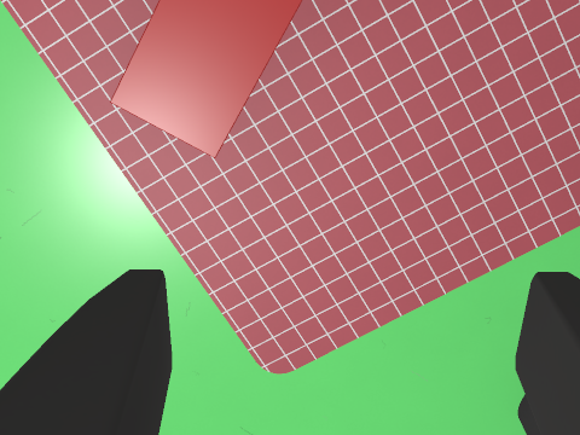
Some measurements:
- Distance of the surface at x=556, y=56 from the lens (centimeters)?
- 21.1 centimeters.
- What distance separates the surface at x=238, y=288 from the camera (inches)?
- 9.4 inches.
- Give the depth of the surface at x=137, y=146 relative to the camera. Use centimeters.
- 22.1 centimeters.
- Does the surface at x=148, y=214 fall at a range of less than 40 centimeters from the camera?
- Yes.
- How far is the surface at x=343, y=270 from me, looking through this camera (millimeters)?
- 236 millimeters.
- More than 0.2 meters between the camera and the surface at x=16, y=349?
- Yes.
